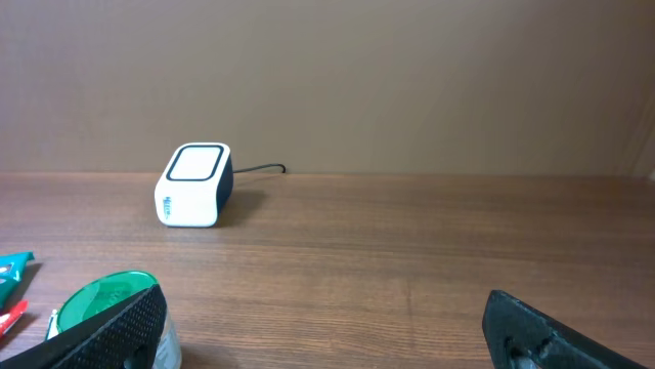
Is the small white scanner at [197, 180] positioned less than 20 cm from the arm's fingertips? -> No
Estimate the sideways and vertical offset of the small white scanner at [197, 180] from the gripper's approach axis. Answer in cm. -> 18.4 cm left, 12.1 cm down
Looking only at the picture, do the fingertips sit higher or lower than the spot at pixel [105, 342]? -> Higher
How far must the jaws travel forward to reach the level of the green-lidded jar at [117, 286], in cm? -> 12.0 cm
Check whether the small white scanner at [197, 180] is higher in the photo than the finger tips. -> Yes
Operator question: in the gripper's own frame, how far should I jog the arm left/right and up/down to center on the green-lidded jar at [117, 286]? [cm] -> 15.6 cm left, 10.2 cm down
